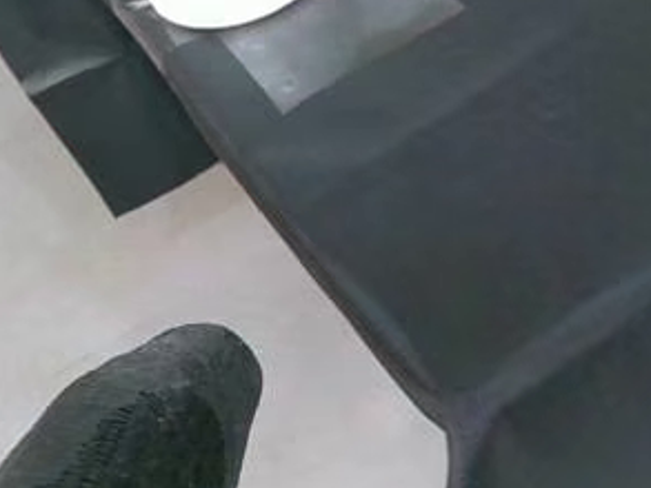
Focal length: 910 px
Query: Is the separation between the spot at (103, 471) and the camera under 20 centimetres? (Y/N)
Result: Y
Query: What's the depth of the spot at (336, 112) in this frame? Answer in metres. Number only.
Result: 0.270
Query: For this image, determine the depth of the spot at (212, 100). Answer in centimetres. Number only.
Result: 28.7
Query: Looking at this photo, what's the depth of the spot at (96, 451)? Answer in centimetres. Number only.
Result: 7.7
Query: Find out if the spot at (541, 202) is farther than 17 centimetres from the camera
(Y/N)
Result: Y
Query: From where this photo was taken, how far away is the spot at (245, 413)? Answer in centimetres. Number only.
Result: 10.1
